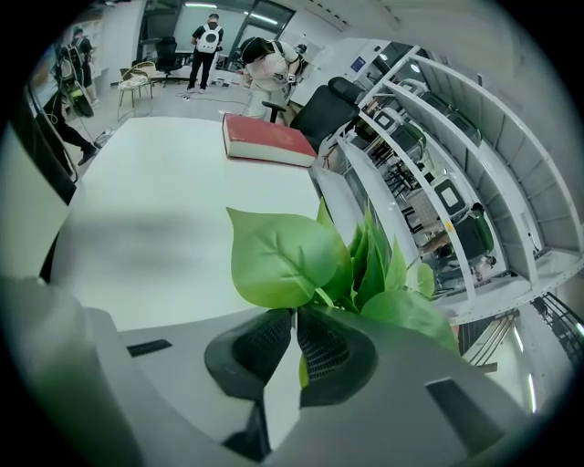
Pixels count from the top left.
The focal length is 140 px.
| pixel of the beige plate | No beige plate visible |
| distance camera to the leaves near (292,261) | 9.2 cm |
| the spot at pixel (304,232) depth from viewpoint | 9.6 cm |
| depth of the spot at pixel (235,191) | 27.2 cm |
